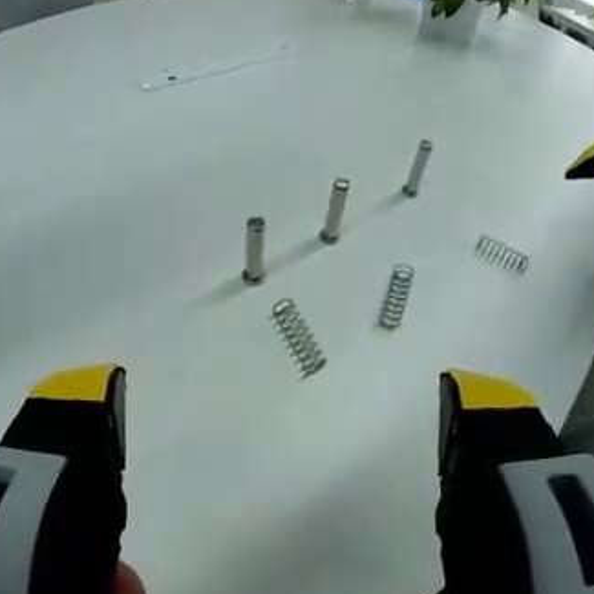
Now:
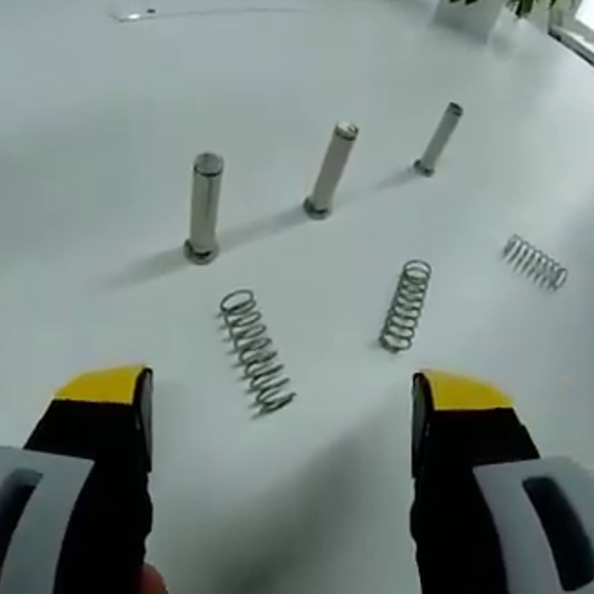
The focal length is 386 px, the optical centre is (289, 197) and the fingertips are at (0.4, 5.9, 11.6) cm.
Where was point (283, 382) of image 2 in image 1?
[318, 352]
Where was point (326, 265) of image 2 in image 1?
[339, 276]
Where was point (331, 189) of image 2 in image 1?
[337, 222]
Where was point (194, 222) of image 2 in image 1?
[249, 259]
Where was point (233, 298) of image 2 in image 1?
[280, 305]
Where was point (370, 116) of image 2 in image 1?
[365, 151]
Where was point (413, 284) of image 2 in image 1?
[401, 282]
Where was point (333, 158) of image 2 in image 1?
[335, 203]
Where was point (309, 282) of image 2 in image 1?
[329, 289]
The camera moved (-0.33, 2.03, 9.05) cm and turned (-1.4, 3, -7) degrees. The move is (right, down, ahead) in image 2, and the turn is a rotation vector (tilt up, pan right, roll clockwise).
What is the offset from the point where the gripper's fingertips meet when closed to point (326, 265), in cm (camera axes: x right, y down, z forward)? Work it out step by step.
In image 1: (339, 276)
Lens distortion: too large to triangulate
Depth by eye ≈ 19.8 cm
Right of the camera = (x - centre x) × depth / focal length = (326 - 289) × 19.8 / 386 = 1.9 cm
Down from the camera = (y - centre y) × depth / focal length = (265 - 197) × 19.8 / 386 = 3.5 cm
Offset = (right, down, depth) - fingertips = (1.9, 3.5, 19.8) - (0.4, 5.9, 11.6) = (1.5, -2.4, 8.2) cm
Between the fingers? no
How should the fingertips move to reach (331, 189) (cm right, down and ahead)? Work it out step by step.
In image 1: (337, 222)
Lens distortion: small
Corrected for the turn = (337, 222) rotated by (1.4, -3, 7) degrees = (314, 217)
Parallax in y = 217 - 189 = 28 px
Pixels from centre = 217 - 197 = 20 px
Depth = (focal length × move down - pixels from centre × move ahead) / parallax = (386 × 2.03 - 20 × 9.05) / 28 = (783.58 - 181) / 28 = 602.58 / 28 = 21.5 cm
Right of the camera = (x - centre x) × depth / focal length = (331 - 289) × 21.5 / 386 = 2.3 cm
Down from the camera = (y - centre y) × depth / focal length = (189 - 197) × 21.5 / 386 = -0.4 cm
Offset = (right, down, depth) - fingertips = (2.3, -0.4, 21.5) - (0.4, 5.9, 11.6) = (1.9, -6.3, 9.9) cm
Between the fingers? no
